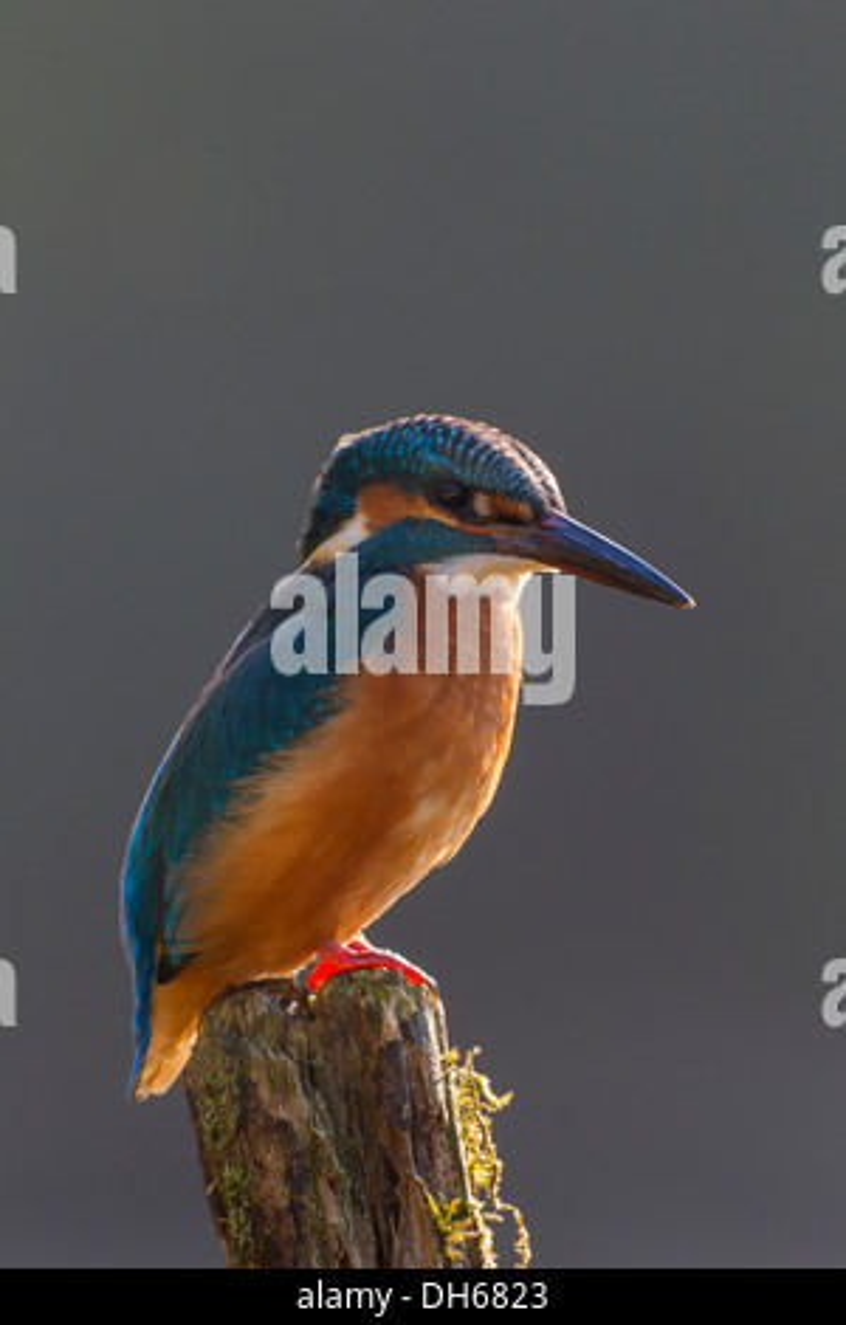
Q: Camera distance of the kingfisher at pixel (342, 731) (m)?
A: 0.429 metres
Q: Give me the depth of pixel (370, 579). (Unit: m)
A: 0.432 metres
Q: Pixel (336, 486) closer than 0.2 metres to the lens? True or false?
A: False
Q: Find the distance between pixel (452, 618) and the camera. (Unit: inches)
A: 17.1 inches
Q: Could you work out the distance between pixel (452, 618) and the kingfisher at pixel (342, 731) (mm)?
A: 27 millimetres
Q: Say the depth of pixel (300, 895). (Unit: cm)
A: 43.2 centimetres
